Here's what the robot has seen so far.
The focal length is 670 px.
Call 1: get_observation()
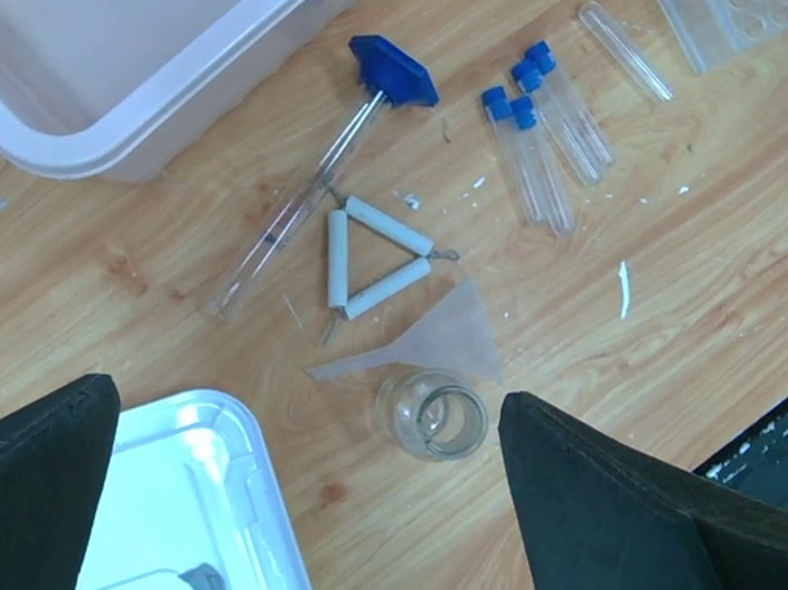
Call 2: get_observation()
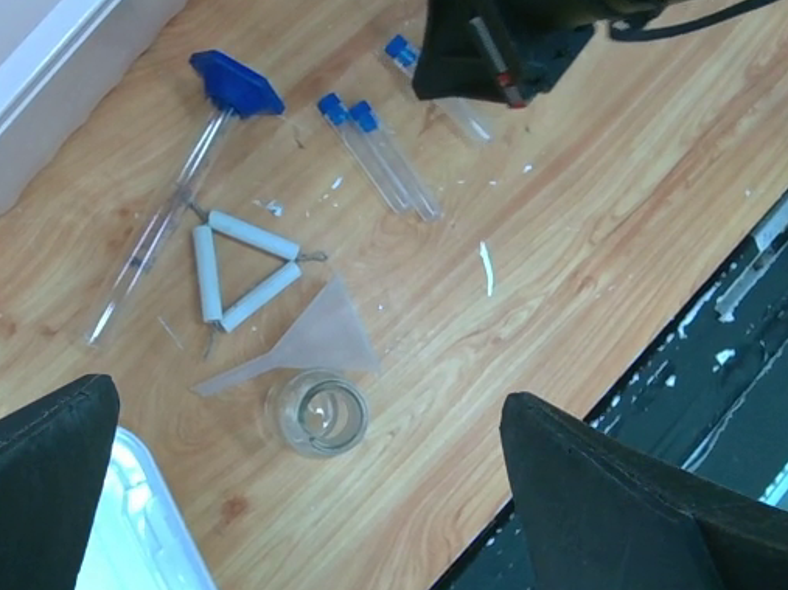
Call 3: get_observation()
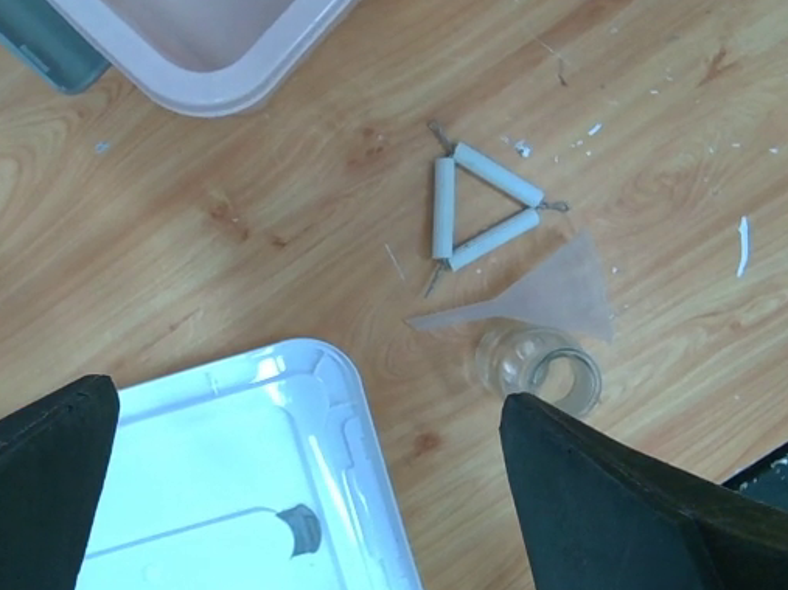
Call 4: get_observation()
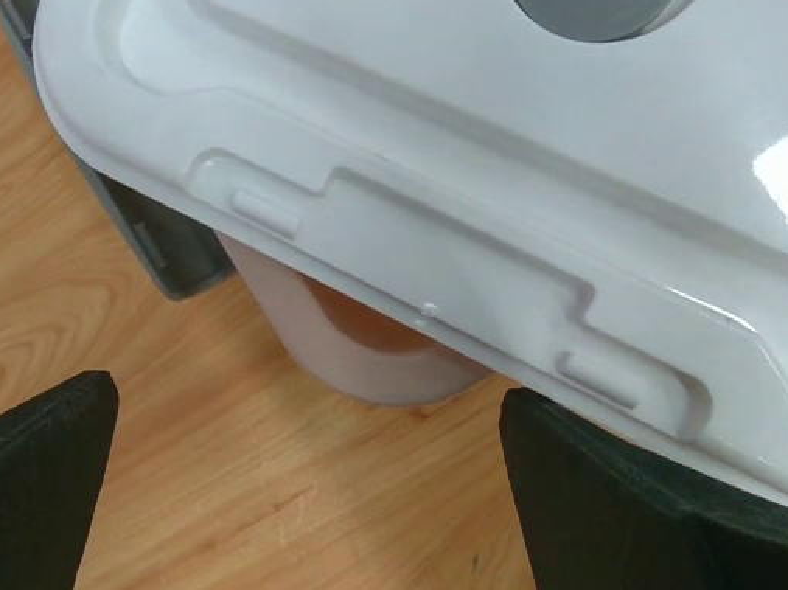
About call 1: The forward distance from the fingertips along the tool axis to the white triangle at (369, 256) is 7 inches.
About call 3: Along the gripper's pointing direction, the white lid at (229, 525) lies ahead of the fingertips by 3 inches.
